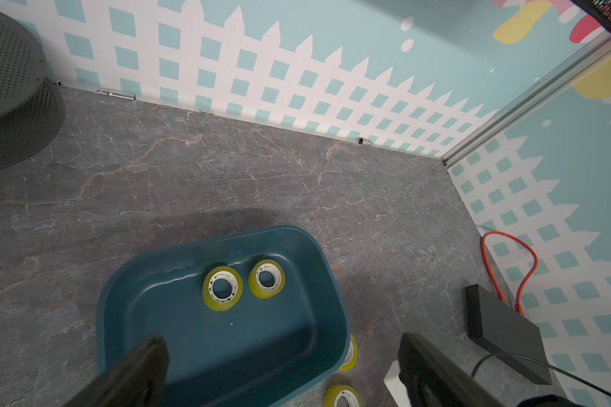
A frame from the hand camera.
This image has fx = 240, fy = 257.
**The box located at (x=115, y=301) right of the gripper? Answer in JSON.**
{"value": false}

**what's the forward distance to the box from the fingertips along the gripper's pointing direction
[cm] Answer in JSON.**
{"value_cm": 11.0}

